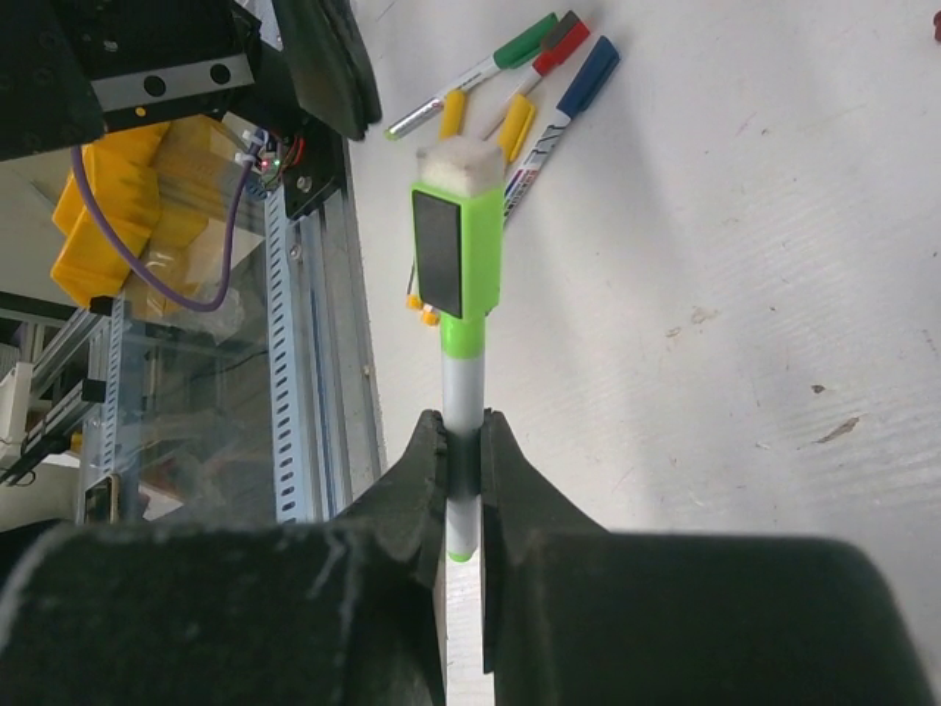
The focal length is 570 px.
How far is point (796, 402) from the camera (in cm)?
21.2
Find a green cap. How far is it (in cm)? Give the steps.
Position in the image: (524, 47)
Edges: (498, 65), (555, 25)
Span in pixels = sqrt((555 - 498)^2 + (65 - 25)^2) = 70 px
Real span ≈ 3.8 cm
Depth = focal length * real span / span in pixels = 570 * 3.8 / 70 = 30.9 cm
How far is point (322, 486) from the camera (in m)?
0.390
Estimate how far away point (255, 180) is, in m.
0.557
